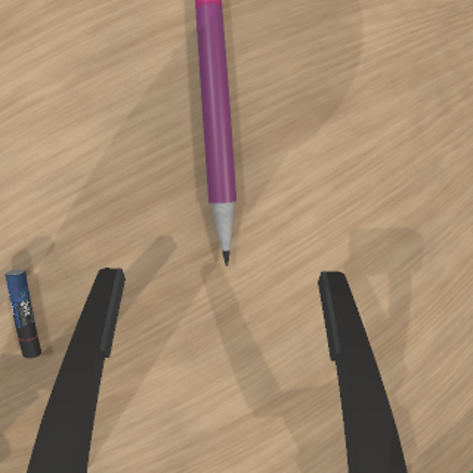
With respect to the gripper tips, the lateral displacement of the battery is 94 millimeters to the left.
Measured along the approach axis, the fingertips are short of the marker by 81 millimeters.
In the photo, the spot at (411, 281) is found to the right of the gripper.
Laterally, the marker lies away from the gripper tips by 3 millimeters to the left.
